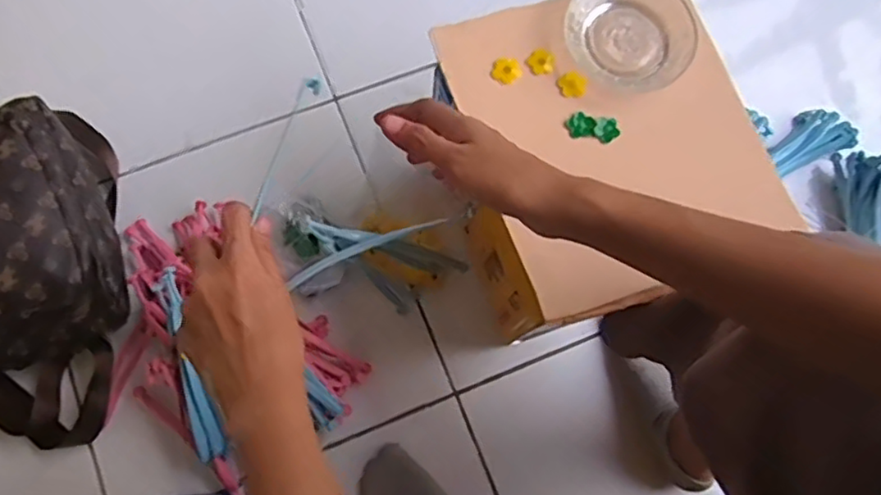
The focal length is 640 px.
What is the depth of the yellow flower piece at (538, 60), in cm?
56.5
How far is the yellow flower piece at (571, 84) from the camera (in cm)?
56.6
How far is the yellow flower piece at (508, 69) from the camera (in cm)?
56.3
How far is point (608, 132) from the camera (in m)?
0.552
